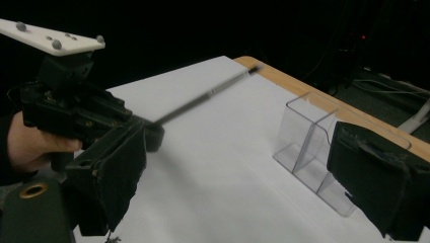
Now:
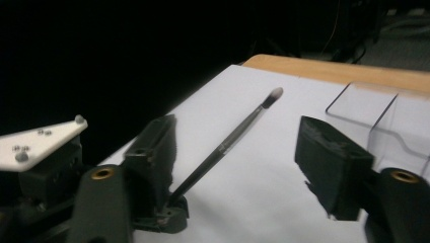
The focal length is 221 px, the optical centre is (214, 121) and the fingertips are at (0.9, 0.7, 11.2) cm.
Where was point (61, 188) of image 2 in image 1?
[66, 86]
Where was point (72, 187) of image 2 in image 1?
[74, 90]
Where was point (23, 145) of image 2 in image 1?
[55, 38]
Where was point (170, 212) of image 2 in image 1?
[151, 133]
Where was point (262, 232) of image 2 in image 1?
[207, 184]
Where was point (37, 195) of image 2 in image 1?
[48, 84]
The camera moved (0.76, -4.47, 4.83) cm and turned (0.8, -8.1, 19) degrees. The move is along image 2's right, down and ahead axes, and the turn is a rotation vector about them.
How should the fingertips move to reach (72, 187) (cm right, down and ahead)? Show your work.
Same point in image 1: (74, 90)
Lens distortion: small
With the camera's turn undone = (74, 90) rotated by (-0.8, 8.1, -19) degrees = (112, 134)
Parallax in y = 134 - 187 = -53 px
Pixels from centre = 134 - 121 = 13 px
Depth = (focal length * move down - pixels from centre * move ahead) / parallax = (221 * (-4.47) - 13 * 4.83) / (-53) = (-987.87 - 62.79) / (-53) = -1050.66 / (-53) = 19.8 cm
Right of the camera: about -12.9 cm
Down from the camera: about 6.0 cm
Offset = (right, down, depth) - fingertips = (-12.9, 6.0, 19.8) - (0.9, 0.7, 11.2) = (-13.8, 5.3, 8.6) cm
Would closing now pinch that exact spot? no
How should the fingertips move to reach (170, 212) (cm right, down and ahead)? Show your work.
Same point in image 1: (151, 133)
Lens distortion: small
With the camera's turn undone = (151, 133) rotated by (-0.8, 8.1, -19) degrees = (191, 150)
Parallax in y = 150 - 212 = -62 px
Pixels from centre = 150 - 121 = 29 px
Depth = (focal length * move down - pixels from centre * move ahead) / parallax = (221 * (-4.47) - 29 * 4.83) / (-62) = (-987.87 - 140.07) / (-62) = -1127.94 / (-62) = 18.2 cm
Right of the camera = (x - centre x) * depth / focal length = (170 - 214) * 18.2 / 221 = -3.6 cm
Down from the camera = (y - centre y) * depth / focal length = (212 - 121) * 18.2 / 221 = 7.5 cm
Offset = (right, down, depth) - fingertips = (-3.6, 7.5, 18.2) - (0.9, 0.7, 11.2) = (-4.5, 6.8, 7.0) cm
Would closing now pinch that exact spot? no
